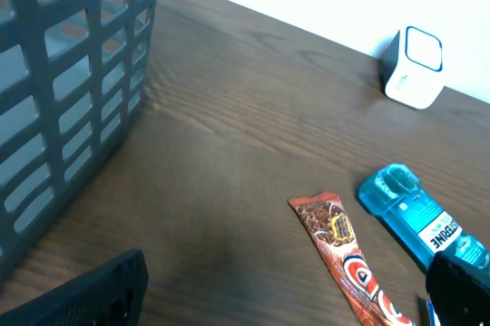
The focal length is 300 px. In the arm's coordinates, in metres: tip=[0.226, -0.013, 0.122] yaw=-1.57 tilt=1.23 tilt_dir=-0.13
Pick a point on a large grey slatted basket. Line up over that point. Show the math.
Large grey slatted basket: at (72, 43)
Going straight down, the gripper lands: below the image
Error right in the image ≈ -0.099 m
Error up in the image ≈ 0.086 m
Image right, in the arm's axes = (cos(yaw), sin(yaw)) = (cos(-1.57), sin(-1.57)) = (0.001, -1.000)
Image up, in the arm's axes = (-sin(yaw), cos(yaw)) = (1.000, 0.001)
Move = error right × image right + error up × image up = -0.099 × (0.001, -1.000) + 0.086 × (1.000, 0.001) = (0.086, 0.099) m
Goal = tip + move = (0.226, -0.013) + (0.086, 0.099) = (0.312, 0.086) m
Length of the move = √(0.086² + 0.099²) = 0.131 m
Already lined up (within 0.02 m)? 0.131 ≥ 0.02, so no
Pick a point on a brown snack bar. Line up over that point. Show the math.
Brown snack bar: at (320, 211)
Going straight down, the gripper lands: below the image
Error right in the image ≈ 0.076 m
Error up in the image ≈ 0.112 m
Image right, in the arm's axes = (cos(yaw), sin(yaw)) = (cos(-1.57), sin(-1.57)) = (0.001, -1.000)
Image up, in the arm's axes = (-sin(yaw), cos(yaw)) = (1.000, 0.001)
Move = error right × image right + error up × image up = 0.076 × (0.001, -1.000) + 0.112 × (1.000, 0.001) = (0.112, -0.076) m
Goal = tip + move = (0.226, -0.013) + (0.112, -0.076) = (0.338, -0.089) m
Length of the move = √(0.112² + (-0.076)²) = 0.135 m
Already lined up (within 0.02 m)? 0.135 ≥ 0.02, so no
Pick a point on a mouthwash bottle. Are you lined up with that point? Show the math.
Mouthwash bottle: at (426, 231)
Going straight down, the gripper lands: below the image
Error right in the image ≈ 0.179 m
Error up in the image ≈ 0.104 m
Image right, in the arm's axes = (cos(yaw), sin(yaw)) = (cos(-1.57), sin(-1.57)) = (0.001, -1.000)
Image up, in the arm's axes = (-sin(yaw), cos(yaw)) = (1.000, 0.001)
Move = error right × image right + error up × image up = 0.179 × (0.001, -1.000) + 0.104 × (1.000, 0.001) = (0.104, -0.179) m
Goal = tip + move = (0.226, -0.013) + (0.104, -0.179) = (0.330, -0.192) m
Length of the move = √(0.104² + (-0.179)²) = 0.207 m
Lined up (within 0.02 m)? 0.207 ≥ 0.02, so no
